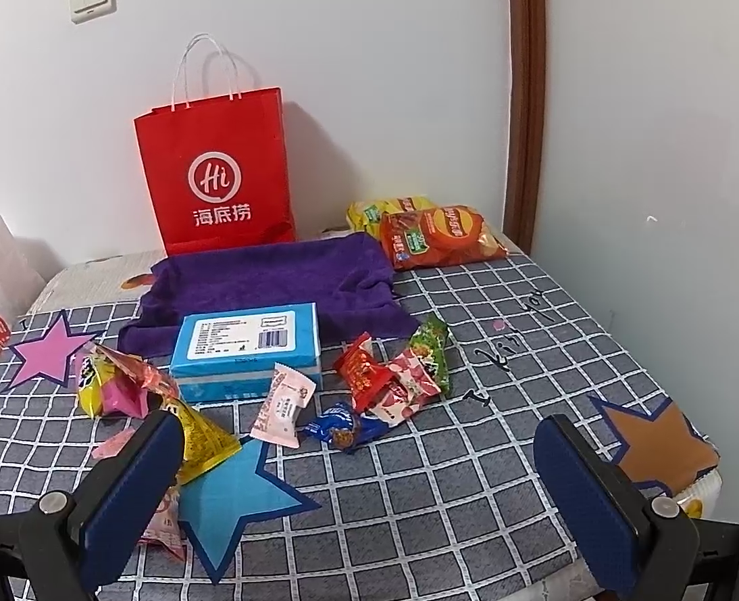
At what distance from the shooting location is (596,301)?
2.242 feet

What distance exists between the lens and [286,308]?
462 millimetres

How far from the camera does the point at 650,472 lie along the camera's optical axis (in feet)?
1.007

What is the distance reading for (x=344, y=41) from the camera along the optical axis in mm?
629

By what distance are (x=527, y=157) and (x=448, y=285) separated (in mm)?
387

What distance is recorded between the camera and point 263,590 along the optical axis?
0.814 feet

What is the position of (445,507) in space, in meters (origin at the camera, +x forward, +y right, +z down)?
(0.315, 0.064, 0.173)

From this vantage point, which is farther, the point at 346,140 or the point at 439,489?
the point at 346,140

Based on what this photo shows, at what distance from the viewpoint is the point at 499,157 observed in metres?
0.816

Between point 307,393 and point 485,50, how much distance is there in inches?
27.86

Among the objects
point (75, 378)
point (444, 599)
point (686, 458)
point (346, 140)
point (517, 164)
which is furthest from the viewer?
point (517, 164)

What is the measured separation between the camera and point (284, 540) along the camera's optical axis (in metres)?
0.290

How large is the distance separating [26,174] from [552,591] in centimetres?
100.7

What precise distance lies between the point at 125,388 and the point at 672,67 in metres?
0.792

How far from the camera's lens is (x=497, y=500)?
313 millimetres

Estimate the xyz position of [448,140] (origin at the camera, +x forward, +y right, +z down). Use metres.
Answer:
(0.772, 0.157, -0.316)

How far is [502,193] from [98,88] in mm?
847

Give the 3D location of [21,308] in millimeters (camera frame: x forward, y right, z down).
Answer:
(595, -671, 18)

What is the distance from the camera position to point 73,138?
1.926 ft

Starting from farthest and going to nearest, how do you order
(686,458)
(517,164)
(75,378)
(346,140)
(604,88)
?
1. (517,164)
2. (346,140)
3. (604,88)
4. (75,378)
5. (686,458)

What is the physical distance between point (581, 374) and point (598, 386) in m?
0.026

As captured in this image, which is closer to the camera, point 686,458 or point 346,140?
point 686,458

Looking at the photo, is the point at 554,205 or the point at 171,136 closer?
the point at 171,136
